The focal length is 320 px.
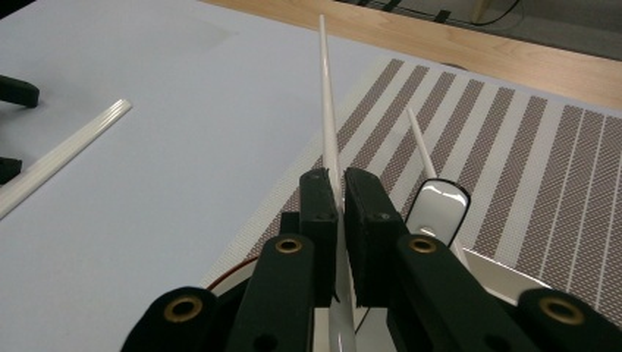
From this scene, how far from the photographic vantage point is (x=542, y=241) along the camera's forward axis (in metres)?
0.180

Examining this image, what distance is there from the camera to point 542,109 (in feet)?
0.764

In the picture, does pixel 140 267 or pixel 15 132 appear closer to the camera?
pixel 140 267

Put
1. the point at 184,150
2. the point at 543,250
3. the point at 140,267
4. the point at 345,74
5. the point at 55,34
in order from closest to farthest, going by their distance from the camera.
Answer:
the point at 543,250
the point at 140,267
the point at 184,150
the point at 345,74
the point at 55,34

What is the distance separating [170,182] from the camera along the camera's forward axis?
0.235 m

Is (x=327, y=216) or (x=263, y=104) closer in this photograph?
(x=327, y=216)

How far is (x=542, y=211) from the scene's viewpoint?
0.190 m

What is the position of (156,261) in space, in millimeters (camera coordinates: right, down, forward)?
(-97, 54, 200)

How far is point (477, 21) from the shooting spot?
4.616 ft

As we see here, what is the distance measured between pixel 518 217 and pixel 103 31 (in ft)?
1.516

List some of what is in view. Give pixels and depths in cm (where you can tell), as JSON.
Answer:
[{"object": "single chopstick", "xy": [327, 110]}, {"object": "mat", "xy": [512, 160], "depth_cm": 21.2}, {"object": "white spoon", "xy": [439, 210], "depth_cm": 10.6}]

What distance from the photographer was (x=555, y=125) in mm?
224

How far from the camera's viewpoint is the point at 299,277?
0.061 metres

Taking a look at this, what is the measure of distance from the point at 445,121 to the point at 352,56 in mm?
108

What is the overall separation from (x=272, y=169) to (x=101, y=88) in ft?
0.696

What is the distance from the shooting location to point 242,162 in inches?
9.37

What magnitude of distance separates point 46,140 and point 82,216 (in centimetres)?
10.6

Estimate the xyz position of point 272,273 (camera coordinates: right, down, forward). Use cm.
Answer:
(-0.7, 1.9, 6.2)
